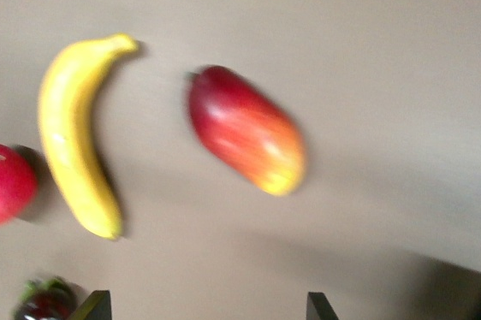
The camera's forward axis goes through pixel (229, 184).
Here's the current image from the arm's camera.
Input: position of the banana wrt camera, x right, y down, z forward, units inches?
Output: [-5.6, -1.2, 11.8]
